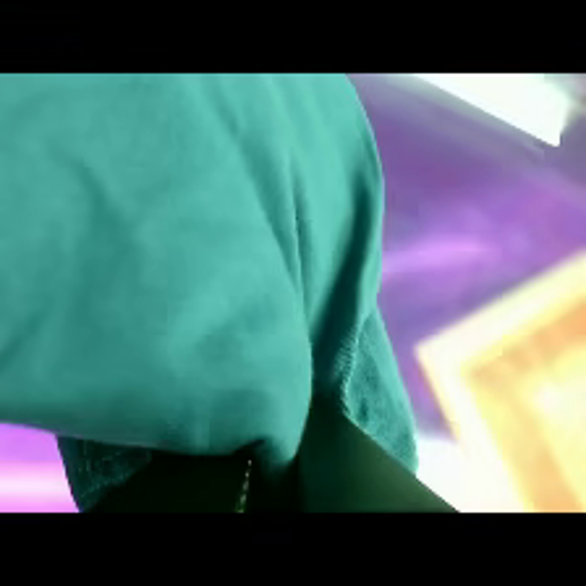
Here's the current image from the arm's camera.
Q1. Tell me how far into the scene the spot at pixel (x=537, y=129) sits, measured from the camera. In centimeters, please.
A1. It's roughly 28.0 centimeters from the lens.

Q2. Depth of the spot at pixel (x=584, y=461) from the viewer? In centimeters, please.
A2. It's about 24.3 centimeters away.

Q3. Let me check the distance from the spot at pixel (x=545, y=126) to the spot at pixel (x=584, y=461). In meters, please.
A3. Roughly 0.145 meters in a straight line.

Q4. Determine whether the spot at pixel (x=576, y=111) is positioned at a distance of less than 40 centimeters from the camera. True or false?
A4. True

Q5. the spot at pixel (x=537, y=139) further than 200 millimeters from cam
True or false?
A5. True

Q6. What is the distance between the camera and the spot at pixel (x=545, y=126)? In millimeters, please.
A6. It's about 280 millimeters away.

